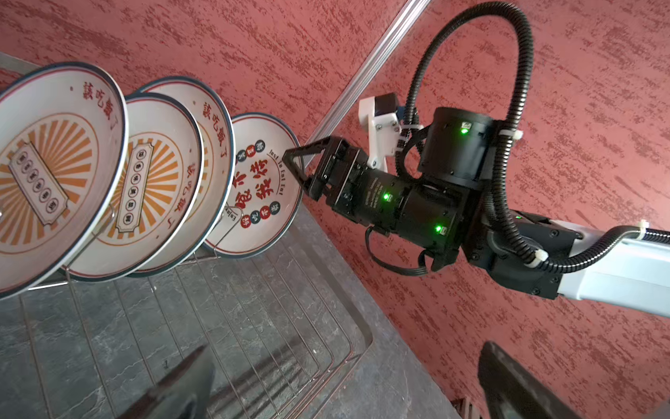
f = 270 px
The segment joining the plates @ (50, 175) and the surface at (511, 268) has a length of 14.8 in.
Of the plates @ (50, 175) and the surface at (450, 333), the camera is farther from the surface at (450, 333).
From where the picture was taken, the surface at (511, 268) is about 8.4 in away.
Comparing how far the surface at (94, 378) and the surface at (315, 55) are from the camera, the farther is the surface at (315, 55).
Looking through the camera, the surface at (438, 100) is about 26.5 in away.
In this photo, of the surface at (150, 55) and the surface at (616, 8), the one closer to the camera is the surface at (150, 55).
